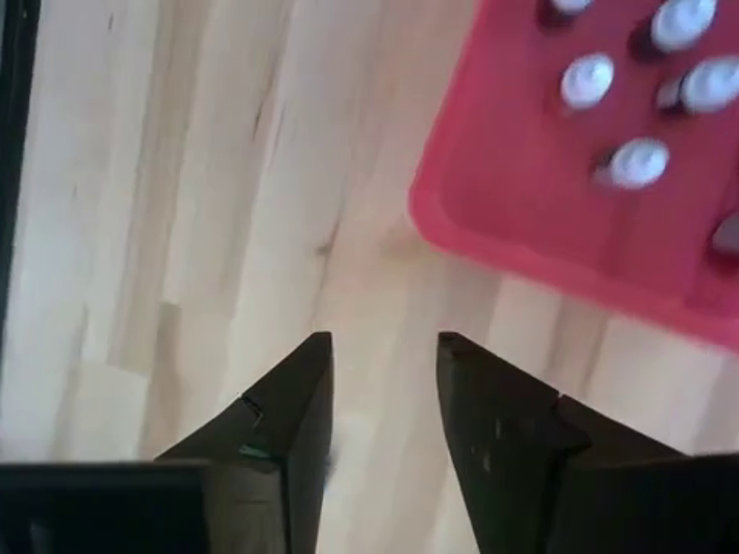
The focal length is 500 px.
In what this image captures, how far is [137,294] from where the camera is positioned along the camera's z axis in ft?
0.917

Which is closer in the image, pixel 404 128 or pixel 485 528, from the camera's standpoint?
pixel 485 528

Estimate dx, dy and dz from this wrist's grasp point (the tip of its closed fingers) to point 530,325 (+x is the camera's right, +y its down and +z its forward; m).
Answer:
(0.076, 0.006, 0.149)

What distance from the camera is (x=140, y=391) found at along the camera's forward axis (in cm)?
28.8

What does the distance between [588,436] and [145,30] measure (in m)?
0.286

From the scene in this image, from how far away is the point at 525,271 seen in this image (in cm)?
25.5

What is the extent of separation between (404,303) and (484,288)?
0.042 metres

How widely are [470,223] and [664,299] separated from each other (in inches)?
3.96

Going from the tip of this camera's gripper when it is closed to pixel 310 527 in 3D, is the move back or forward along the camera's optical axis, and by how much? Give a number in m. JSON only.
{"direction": "back", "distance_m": 0.034}

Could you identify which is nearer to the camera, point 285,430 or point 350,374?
point 285,430

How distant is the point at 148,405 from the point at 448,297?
0.184 meters

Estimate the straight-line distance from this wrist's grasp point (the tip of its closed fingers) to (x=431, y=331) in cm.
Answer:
15.8

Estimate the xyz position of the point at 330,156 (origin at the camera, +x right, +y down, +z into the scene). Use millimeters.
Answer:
(-20, -62, 258)

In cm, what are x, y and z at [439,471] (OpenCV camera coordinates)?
(3.8, 10.6, 27.4)

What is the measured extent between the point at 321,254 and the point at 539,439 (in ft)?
0.681

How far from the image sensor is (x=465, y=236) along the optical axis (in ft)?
0.839

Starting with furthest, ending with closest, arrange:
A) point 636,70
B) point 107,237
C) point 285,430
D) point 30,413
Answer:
point 30,413, point 107,237, point 636,70, point 285,430

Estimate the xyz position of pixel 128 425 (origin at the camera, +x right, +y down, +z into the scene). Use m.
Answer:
(-0.144, 0.089, 0.291)

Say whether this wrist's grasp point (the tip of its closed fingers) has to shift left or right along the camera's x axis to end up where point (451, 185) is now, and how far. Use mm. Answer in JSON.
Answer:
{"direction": "right", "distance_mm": 35}

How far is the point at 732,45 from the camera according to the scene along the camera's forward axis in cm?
23.1

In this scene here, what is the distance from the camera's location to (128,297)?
0.280m

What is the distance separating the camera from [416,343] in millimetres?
267

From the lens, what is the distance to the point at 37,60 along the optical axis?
267 mm

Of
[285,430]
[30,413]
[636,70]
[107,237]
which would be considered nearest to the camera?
[285,430]

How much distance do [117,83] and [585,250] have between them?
26.0 cm

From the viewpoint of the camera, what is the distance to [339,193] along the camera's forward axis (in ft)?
0.852

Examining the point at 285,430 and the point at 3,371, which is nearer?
the point at 285,430
